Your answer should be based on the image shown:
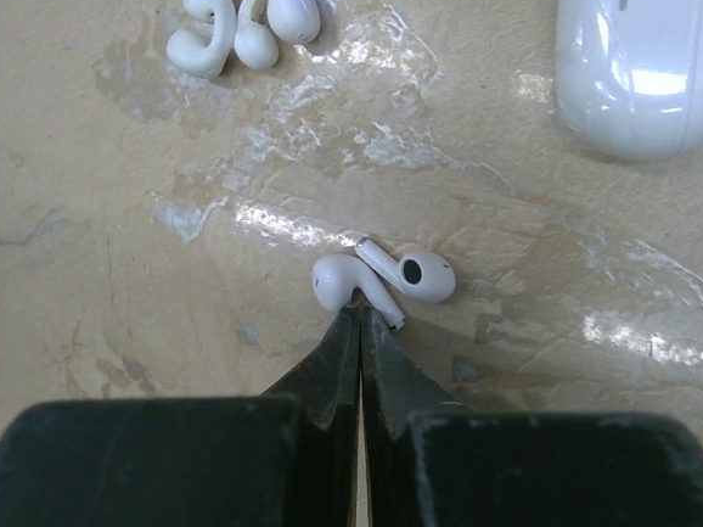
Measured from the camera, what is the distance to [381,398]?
0.260 feet

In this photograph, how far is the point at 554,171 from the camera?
0.407 ft

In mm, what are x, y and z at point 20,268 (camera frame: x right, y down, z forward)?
(-145, 2, 212)

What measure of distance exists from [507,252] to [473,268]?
0.01 meters

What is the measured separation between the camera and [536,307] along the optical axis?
5.21 inches

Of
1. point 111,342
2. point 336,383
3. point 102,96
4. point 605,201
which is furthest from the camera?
point 111,342

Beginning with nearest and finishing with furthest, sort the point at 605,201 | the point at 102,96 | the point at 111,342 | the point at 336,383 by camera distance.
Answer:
1. the point at 336,383
2. the point at 605,201
3. the point at 102,96
4. the point at 111,342

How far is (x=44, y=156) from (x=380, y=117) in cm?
14.2

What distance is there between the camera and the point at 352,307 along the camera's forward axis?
14.9cm

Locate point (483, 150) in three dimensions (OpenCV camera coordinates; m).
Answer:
(0.036, -0.031, 0.130)

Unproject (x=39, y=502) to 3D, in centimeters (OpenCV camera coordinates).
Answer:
(-2.0, 1.5, 3.1)

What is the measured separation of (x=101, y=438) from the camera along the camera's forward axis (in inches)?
1.31

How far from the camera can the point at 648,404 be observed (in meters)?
0.13

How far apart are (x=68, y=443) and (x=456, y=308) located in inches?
4.69

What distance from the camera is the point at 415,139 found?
0.14 meters

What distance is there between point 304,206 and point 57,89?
113 millimetres

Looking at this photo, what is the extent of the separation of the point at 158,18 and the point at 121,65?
0.075 ft

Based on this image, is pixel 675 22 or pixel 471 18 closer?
pixel 675 22

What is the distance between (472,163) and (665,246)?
2.10 inches

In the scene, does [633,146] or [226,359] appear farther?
[226,359]

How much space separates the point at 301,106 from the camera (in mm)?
148

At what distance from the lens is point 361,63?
0.14 metres

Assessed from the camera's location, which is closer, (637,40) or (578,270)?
(637,40)
